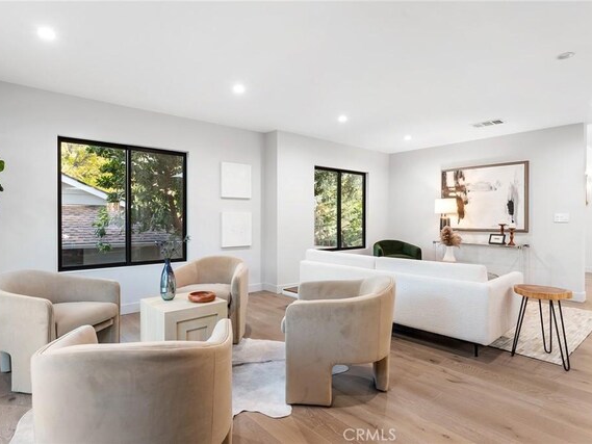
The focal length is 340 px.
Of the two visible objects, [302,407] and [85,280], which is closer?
[302,407]

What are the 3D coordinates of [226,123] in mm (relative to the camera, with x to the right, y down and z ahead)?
(-1032, -1459, 5047)

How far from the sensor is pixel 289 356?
2.23 metres

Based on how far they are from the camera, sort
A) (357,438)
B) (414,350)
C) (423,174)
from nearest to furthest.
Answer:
1. (357,438)
2. (414,350)
3. (423,174)

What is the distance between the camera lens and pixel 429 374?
106 inches

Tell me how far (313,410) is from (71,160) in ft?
12.5

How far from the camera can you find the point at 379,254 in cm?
610

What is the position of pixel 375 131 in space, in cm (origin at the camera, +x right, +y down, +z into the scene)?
(127, -146, 560)

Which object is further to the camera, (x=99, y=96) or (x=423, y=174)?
(x=423, y=174)

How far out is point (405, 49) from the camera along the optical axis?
9.37ft

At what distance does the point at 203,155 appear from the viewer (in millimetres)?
4951

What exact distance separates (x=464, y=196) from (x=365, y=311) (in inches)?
194

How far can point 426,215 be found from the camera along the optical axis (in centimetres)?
687

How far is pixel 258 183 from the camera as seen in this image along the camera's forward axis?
5.58 m

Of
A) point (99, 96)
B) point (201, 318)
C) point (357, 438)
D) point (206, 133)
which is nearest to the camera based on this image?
point (357, 438)

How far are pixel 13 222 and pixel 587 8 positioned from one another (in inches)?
204

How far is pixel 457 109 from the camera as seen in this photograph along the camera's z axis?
448 cm

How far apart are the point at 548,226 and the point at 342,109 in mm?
3694

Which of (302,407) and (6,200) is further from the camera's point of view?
(6,200)

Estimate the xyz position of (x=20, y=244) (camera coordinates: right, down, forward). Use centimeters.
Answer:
(-290, 24, 353)

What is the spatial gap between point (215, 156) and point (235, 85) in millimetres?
1639

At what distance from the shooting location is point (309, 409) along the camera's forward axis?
2180 millimetres

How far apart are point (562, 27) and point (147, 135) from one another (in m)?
4.30
